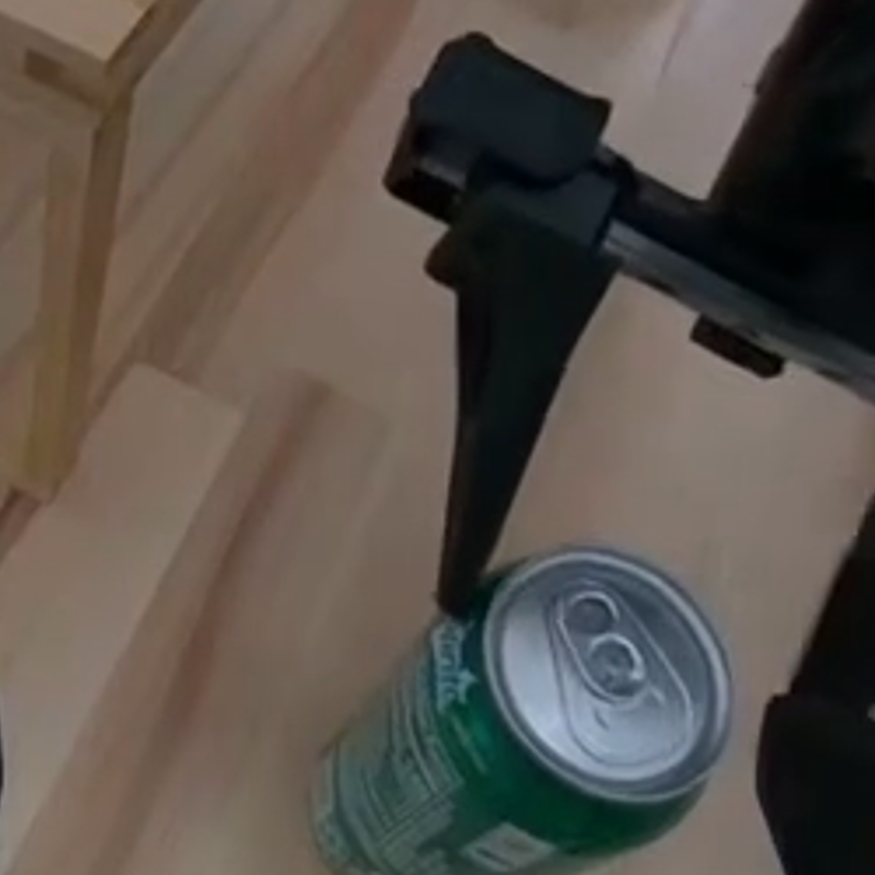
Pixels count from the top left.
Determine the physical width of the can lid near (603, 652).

5.3cm

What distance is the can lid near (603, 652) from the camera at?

22.5cm

